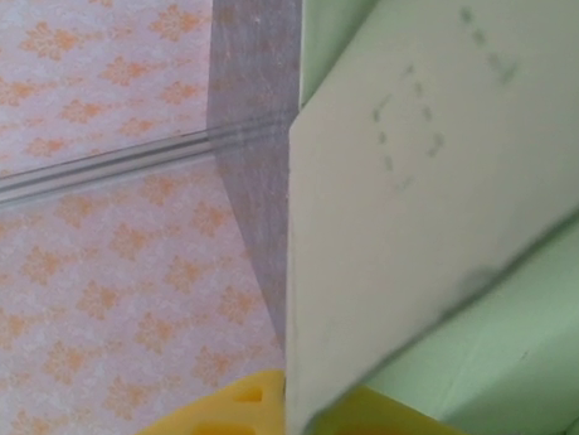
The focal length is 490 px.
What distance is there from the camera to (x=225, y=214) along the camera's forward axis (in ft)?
2.572

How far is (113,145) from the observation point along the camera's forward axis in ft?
2.402

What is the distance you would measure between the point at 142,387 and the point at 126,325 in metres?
0.089

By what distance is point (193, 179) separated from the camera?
0.789 m

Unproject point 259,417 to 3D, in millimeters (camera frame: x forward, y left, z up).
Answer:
(72, 4, -29)

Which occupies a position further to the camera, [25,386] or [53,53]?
[25,386]

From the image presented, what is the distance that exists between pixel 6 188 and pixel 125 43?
327mm

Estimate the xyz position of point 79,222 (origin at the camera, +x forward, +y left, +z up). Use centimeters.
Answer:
(73.5, 31.1, -0.7)

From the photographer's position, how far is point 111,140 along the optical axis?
28.22 inches

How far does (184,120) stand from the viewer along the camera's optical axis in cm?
73.0

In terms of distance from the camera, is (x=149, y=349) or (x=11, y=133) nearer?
(x=11, y=133)

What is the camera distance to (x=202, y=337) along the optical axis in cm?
72.4

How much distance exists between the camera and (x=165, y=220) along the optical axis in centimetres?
76.2

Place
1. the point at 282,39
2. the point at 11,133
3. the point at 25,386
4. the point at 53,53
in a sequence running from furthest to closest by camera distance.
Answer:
the point at 25,386
the point at 11,133
the point at 53,53
the point at 282,39

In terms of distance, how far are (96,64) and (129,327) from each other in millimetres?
365

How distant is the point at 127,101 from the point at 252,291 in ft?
1.075

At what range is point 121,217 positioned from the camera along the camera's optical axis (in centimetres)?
75.0

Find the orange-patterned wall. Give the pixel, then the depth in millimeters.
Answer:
(45, 52), 497 millimeters
